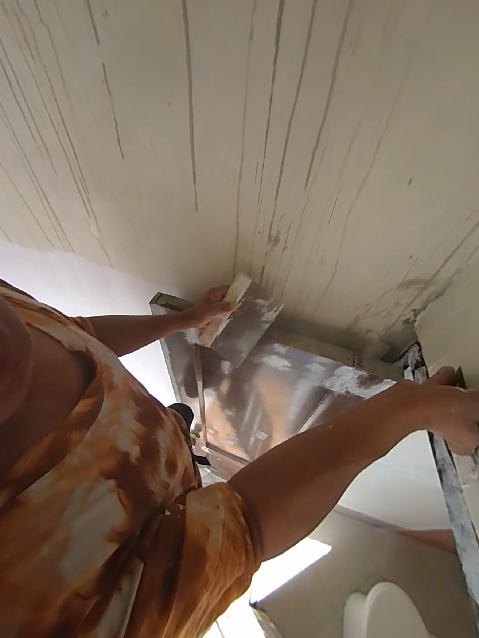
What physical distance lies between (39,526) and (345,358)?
1.720ft

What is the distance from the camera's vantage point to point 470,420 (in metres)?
0.266

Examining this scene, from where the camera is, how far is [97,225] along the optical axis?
0.602 meters

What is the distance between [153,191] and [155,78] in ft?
0.557

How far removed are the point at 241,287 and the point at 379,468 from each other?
154.7cm

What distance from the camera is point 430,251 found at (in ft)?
1.368

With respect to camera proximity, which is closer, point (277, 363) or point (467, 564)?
point (467, 564)

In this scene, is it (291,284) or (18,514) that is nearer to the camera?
(18,514)

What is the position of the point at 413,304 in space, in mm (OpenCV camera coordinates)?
(368, -30, 496)

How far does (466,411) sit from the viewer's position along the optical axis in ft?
0.859

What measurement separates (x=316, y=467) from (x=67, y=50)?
0.693 m

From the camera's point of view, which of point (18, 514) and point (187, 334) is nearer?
point (18, 514)

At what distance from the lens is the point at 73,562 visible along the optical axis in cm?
12.8

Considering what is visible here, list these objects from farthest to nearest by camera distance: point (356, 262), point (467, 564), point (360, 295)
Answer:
point (360, 295)
point (356, 262)
point (467, 564)

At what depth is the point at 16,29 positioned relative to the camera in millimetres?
369

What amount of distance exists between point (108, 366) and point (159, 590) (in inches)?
8.69

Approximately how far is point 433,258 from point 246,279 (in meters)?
0.342

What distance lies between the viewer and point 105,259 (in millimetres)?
679

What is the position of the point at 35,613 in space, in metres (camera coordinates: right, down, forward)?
(-0.093, 0.135, 0.108)

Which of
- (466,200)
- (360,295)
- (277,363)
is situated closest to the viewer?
(466,200)

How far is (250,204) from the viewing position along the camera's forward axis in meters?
0.446

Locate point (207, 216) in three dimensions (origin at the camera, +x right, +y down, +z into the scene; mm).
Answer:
(-67, -213, 491)

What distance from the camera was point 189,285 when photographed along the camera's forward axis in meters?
0.653
